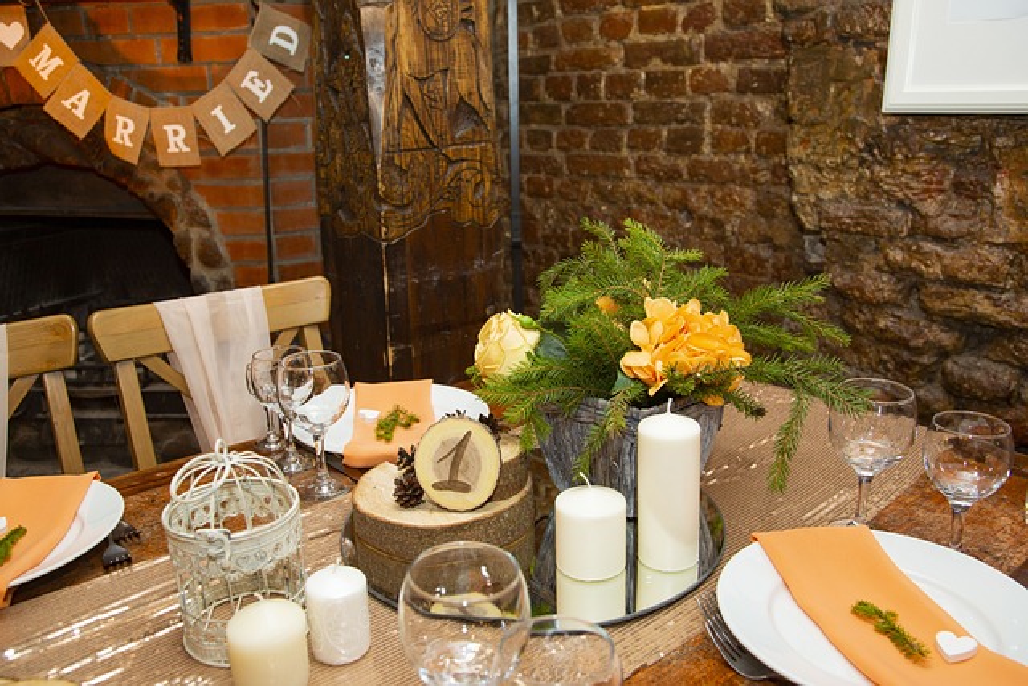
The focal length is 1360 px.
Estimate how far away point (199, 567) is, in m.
1.24
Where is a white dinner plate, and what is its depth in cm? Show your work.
Location: (439, 404)
Edge pixels: (299, 441), (481, 399)
Size in the image = √((481 - 299)² + (441 - 399)²) = 187 px
Physical size ≈ 24.9 cm
Distance from the camera = focal length × physical size / size in the image = 1360 × 24.9 / 187 = 181.1 cm
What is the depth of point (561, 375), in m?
1.44
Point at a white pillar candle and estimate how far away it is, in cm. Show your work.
Location: (669, 492)
Edge pixels: (669, 412), (669, 571)
Size in the image = 571 - 412 = 159 px
Physical size ≈ 15.7 cm
Distance from the camera = focal length × physical size / size in the image = 1360 × 15.7 / 159 = 134.3 cm
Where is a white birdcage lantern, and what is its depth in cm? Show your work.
Location: (230, 543)
Edge pixels: (212, 664), (243, 453)
Size in the image = √((243 - 212)² + (664 - 453)²) = 213 px
Physical size ≈ 20.2 cm
Distance from the camera = focal length × physical size / size in the image = 1360 × 20.2 / 213 = 129.0 cm
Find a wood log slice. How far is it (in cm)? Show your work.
Location: (431, 529)
Edge pixels: (354, 530), (534, 524)
Size in the image = √((534 - 354)² + (530 - 524)²) = 180 px
Physical size ≈ 17.9 cm
Distance from the camera = focal length × physical size / size in the image = 1360 × 17.9 / 180 = 135.2 cm
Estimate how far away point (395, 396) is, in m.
1.82
